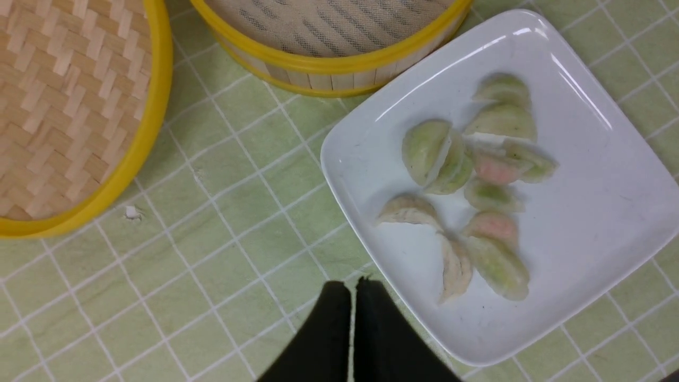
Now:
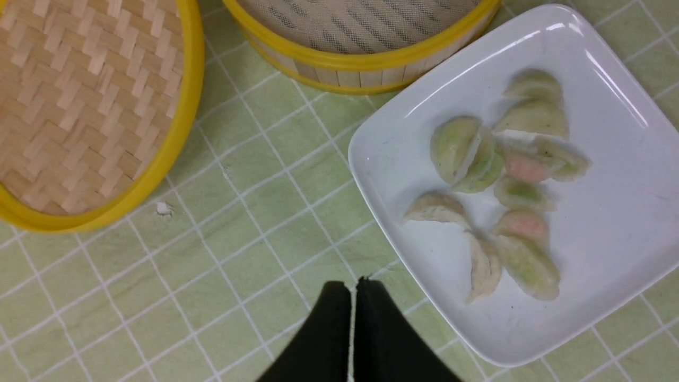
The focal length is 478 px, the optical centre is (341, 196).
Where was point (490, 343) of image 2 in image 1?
[462, 342]
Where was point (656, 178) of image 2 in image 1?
[620, 179]
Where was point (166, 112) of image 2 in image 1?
[133, 114]
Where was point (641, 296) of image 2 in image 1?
[607, 294]
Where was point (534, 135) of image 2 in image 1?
[503, 137]
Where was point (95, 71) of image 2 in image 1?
[61, 72]
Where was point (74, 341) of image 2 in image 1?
[40, 350]
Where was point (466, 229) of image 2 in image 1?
[437, 230]
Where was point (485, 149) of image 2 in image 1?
[455, 151]
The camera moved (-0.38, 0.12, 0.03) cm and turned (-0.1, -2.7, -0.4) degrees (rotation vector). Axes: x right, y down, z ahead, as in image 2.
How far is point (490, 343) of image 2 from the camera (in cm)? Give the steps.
In image 1: (462, 342)
Lens distortion: small
Corrected for the turn = (462, 342) rotated by (0.1, 2.7, 0.4) degrees = (485, 344)
Disparity in x = 485 - 490 = -5 px, too small to triangulate
Estimated depth ≈ 38.4 cm
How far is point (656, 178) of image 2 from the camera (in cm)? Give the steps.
In image 1: (620, 179)
Lens distortion: small
Corrected for the turn = (620, 179) rotated by (0.1, 2.7, 0.4) degrees = (651, 180)
Disparity in x = 651 - 656 = -5 px, too small to triangulate
Estimated depth ≈ 39.6 cm
